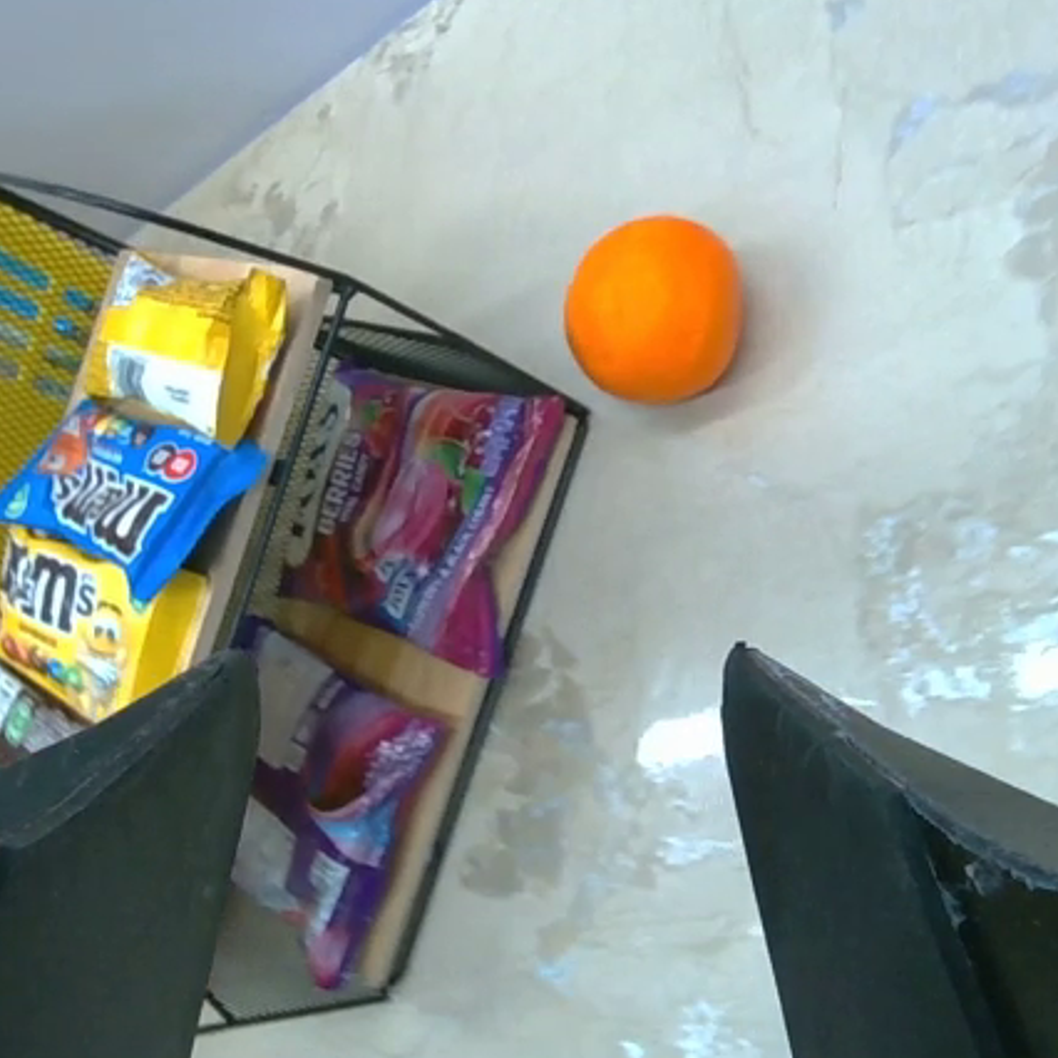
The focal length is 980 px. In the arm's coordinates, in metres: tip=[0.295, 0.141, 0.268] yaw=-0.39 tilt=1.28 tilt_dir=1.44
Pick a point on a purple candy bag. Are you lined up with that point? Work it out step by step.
Purple candy bag: pixel (343, 763)
Going straight down, the gripper lands at: (962, 779)
Gap right in the picture ~ -0.254 m
Gap up in the picture ~ 0.016 m
Picture right, in the arm's axes = (cos(yaw), sin(yaw)) = (cos(-0.39), sin(-0.39)) = (0.925, -0.380)
Picture up, in the arm's axes = (-sin(yaw), cos(yaw)) = (0.380, 0.925)
Move = gap right * picture right + gap up * picture up = -0.254 * (0.925, -0.380) + 0.016 * (0.380, 0.925) = (-0.229, 0.111) m
Target = tip + move = (0.295, 0.141) + (-0.229, 0.111) = (0.066, 0.252) m
Distance to move = sqrt((-0.229)**2 + 0.111**2) = 0.254 m
Lined up (within 0.02 m)? 0.254 >= 0.02, so no
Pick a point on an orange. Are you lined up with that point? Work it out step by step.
Orange: pixel (654, 309)
Going straight down, the gripper lands at: (962, 779)
Gap right in the picture ~ -0.069 m
Gap up in the picture ~ 0.175 m
Picture right, in the arm's axes = (cos(yaw), sin(yaw)) = (cos(-0.39), sin(-0.39)) = (0.925, -0.380)
Picture up, in the arm's axes = (-sin(yaw), cos(yaw)) = (0.380, 0.925)
Move = gap right * picture right + gap up * picture up = -0.069 * (0.925, -0.380) + 0.175 * (0.380, 0.925) = (0.003, 0.188) m
Target = tip + move = (0.295, 0.141) + (0.003, 0.188) = (0.298, 0.329) m
Distance to move = sqrt(0.003**2 + 0.188**2) = 0.188 m
Lined up (within 0.02 m)? 0.188 >= 0.02, so no
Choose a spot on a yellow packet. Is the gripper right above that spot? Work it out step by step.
Yellow packet: pixel (185, 346)
Going straight down, the gripper lands at: (962, 779)
Gap right in the picture ~ -0.178 m
Gap up in the picture ~ 0.141 m
Picture right, in the arm's axes = (cos(yaw), sin(yaw)) = (cos(-0.39), sin(-0.39)) = (0.925, -0.380)
Picture up, in the arm's axes = (-sin(yaw), cos(yaw)) = (0.380, 0.925)
Move = gap right * picture right + gap up * picture up = -0.178 * (0.925, -0.380) + 0.141 * (0.380, 0.925) = (-0.111, 0.198) m
Target = tip + move = (0.295, 0.141) + (-0.111, 0.198) = (0.184, 0.339) m
Distance to move = sqrt((-0.111)**2 + 0.198**2) = 0.227 m
Lined up (within 0.02 m)? 0.227 >= 0.02, so no
